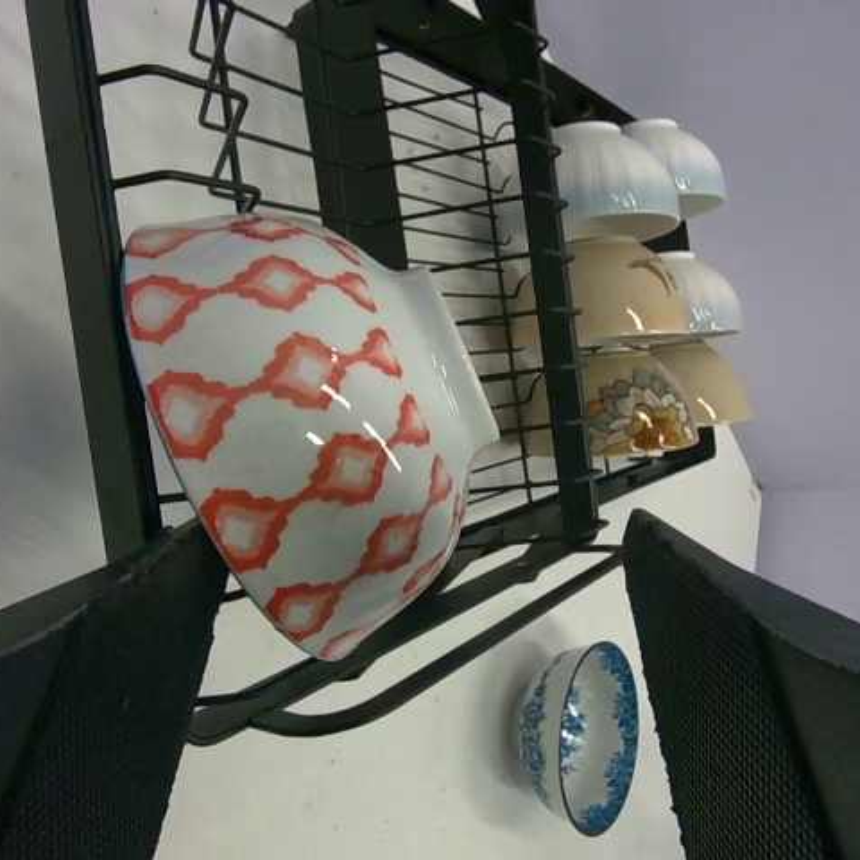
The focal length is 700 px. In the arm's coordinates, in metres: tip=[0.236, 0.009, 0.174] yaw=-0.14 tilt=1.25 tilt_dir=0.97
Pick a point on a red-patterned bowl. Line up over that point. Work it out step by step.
Red-patterned bowl: at (294, 421)
Going straight down, the gripper lands at: (395, 550)
Gap right in the image: about -0.027 m
Gap up in the image: about 0.025 m
Image right, in the arm's axes = (cos(yaw), sin(yaw)) = (cos(-0.14), sin(-0.14)) = (0.990, -0.140)
Image up, in the arm's axes = (-sin(yaw), cos(yaw)) = (0.140, 0.990)
Move = gap right * image right + gap up * image up = -0.027 * (0.990, -0.140) + 0.025 * (0.140, 0.990) = (-0.023, 0.029) m
New position = tip + move = (0.236, 0.009) + (-0.023, 0.029) = (0.213, 0.038) m
Distance to move = sqrt((-0.023)^2 + 0.029^2) = 0.037 m
Lined up to begin with (within 0.02 m)? 0.037 >= 0.02, so no
